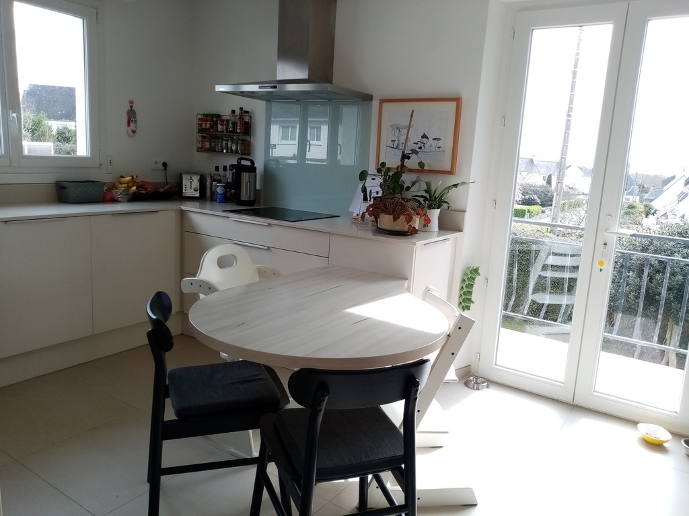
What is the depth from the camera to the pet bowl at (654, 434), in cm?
262.5
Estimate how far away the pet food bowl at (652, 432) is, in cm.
262.5
